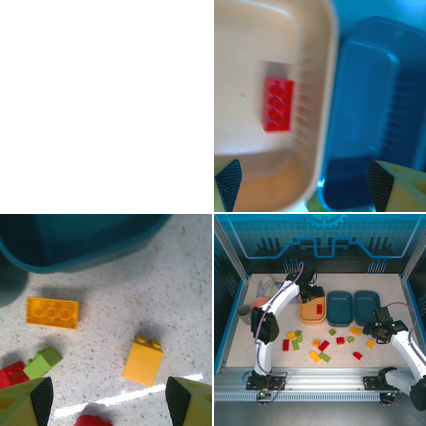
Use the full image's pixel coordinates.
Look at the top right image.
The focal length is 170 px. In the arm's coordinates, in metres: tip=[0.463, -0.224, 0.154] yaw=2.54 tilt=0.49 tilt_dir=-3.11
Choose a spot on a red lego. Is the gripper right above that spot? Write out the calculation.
Red lego: pixel (278, 105)
Where the gripper would land: (264, 115)
Error right in the image ≈ 0.017 m
Error up in the image ≈ 0.013 m
Image right, in the arm's axes = (cos(yaw), sin(yaw)) = (cos(2.54), sin(2.54)) = (-0.824, 0.566)
Image up, in the arm's axes = (-sin(yaw), cos(yaw)) = (-0.566, -0.824)
Move = error right × image right + error up × image up = 0.017 × (-0.824, 0.566) + 0.013 × (-0.566, -0.824) = (-0.021, -0.001) m
Goal = tip + move = (0.463, -0.224) + (-0.021, -0.001) = (0.442, -0.225) m
Length of the move = √((-0.021)² + (-0.001)²) = 0.021 m
Lined up (within 0.02 m)? 0.021 ≥ 0.02, so no
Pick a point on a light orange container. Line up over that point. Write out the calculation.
Light orange container: pixel (227, 66)
Where the gripper would land: (264, 115)
Error right in the image ≈ -0.037 m
Error up in the image ≈ 0.059 m
Image right, in the arm's axes = (cos(yaw), sin(yaw)) = (cos(2.54), sin(2.54)) = (-0.824, 0.566)
Image up, in the arm's axes = (-sin(yaw), cos(yaw)) = (-0.566, -0.824)
Move = error right × image right + error up × image up = -0.037 × (-0.824, 0.566) + 0.059 × (-0.566, -0.824) = (-0.003, -0.070) m
Goal = tip + move = (0.463, -0.224) + (-0.003, -0.070) = (0.460, -0.294) m
Length of the move = √((-0.003)² + (-0.070)²) = 0.070 m
Already lined up (within 0.02 m)? 0.070 ≥ 0.02, so no
